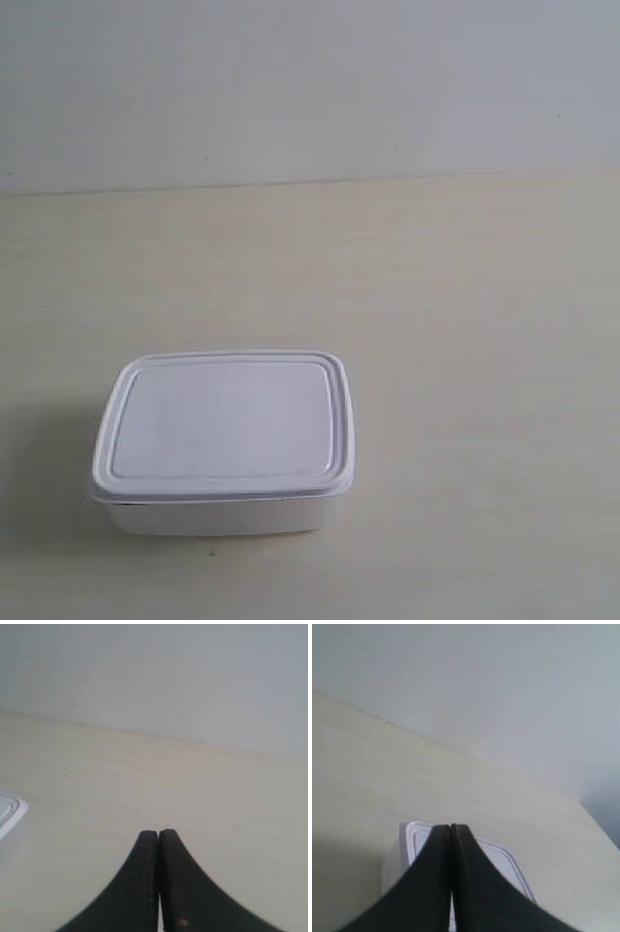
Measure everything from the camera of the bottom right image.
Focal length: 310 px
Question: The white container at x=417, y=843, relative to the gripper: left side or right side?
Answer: left

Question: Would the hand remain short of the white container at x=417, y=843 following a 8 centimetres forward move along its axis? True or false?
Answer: true

